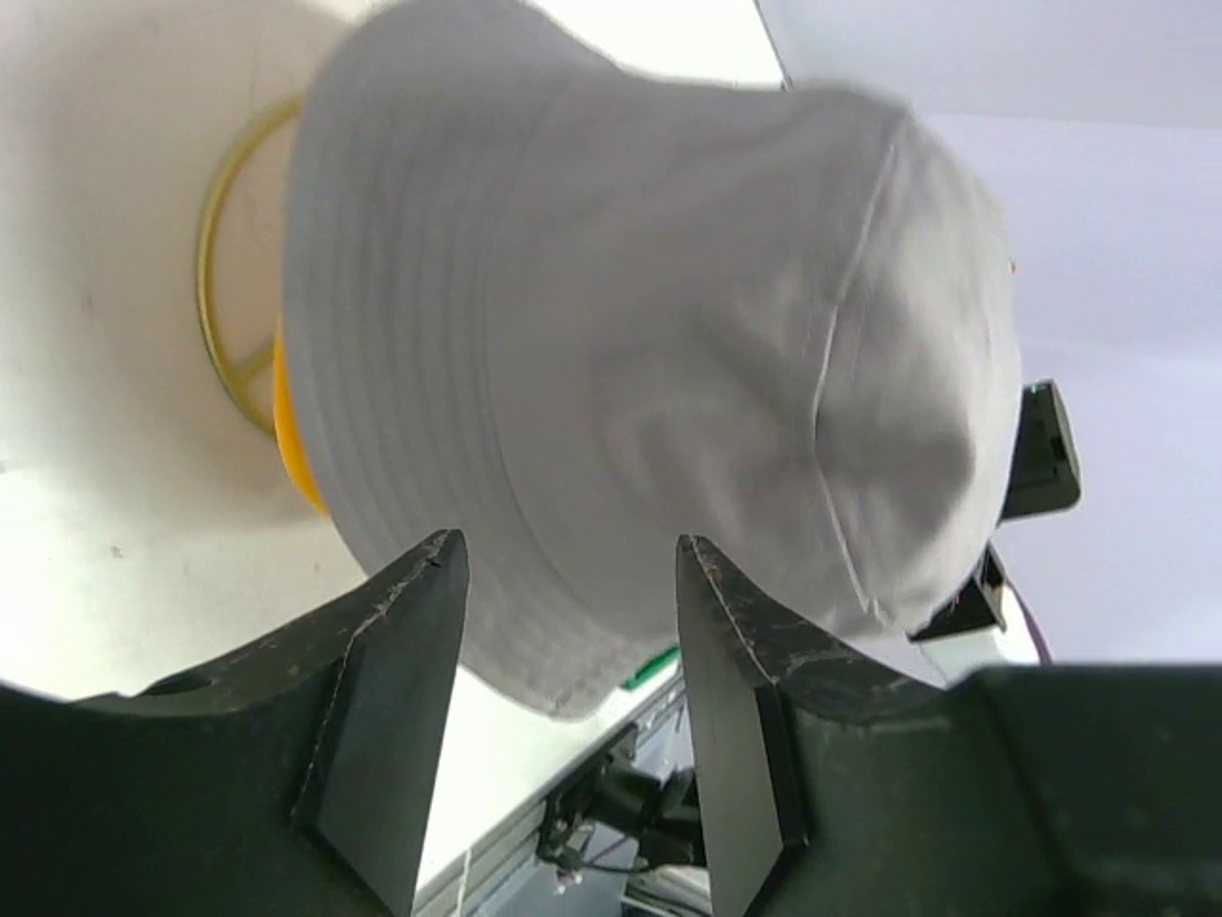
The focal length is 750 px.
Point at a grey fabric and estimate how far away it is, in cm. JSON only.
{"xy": [608, 314], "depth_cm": 17.0}
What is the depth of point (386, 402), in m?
0.198
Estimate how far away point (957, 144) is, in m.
0.876
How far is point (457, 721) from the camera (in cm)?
48.5
